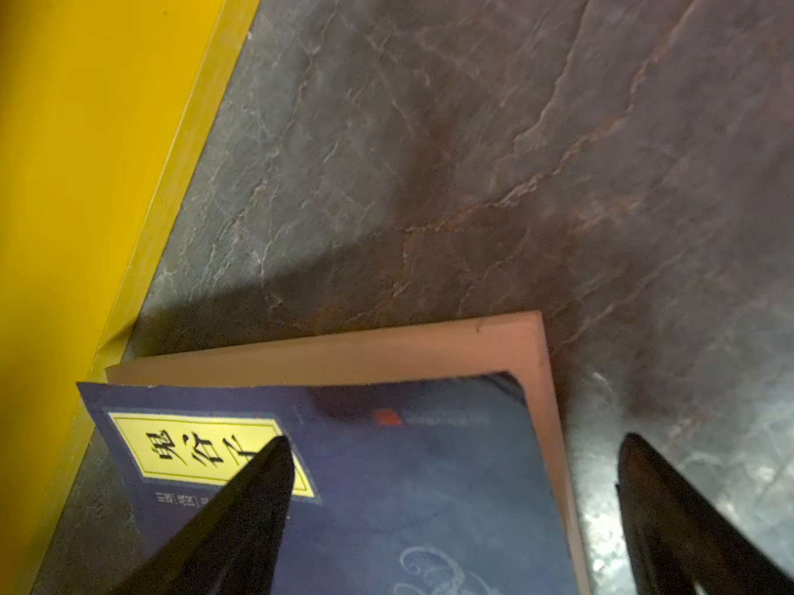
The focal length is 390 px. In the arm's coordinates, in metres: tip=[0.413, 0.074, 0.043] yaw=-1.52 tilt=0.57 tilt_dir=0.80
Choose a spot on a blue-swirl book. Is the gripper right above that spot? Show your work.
Blue-swirl book: pixel (427, 506)
Where the gripper would land: (449, 456)
Error right in the image ≈ -0.010 m
Error up in the image ≈ -0.020 m
Image right, in the arm's axes = (cos(yaw), sin(yaw)) = (cos(-1.52), sin(-1.52)) = (0.051, -0.999)
Image up, in the arm's axes = (-sin(yaw), cos(yaw)) = (0.999, 0.051)
Move = error right × image right + error up × image up = -0.010 × (0.051, -0.999) + (-0.020) × (0.999, 0.051) = (-0.020, 0.009) m
Target = tip + move = (0.413, 0.074) + (-0.020, 0.009) = (0.393, 0.083) m
Distance to move = √((-0.020)² + 0.009²) = 0.022 m
Lined up (within 0.02 m)? 0.022 ≥ 0.02, so no
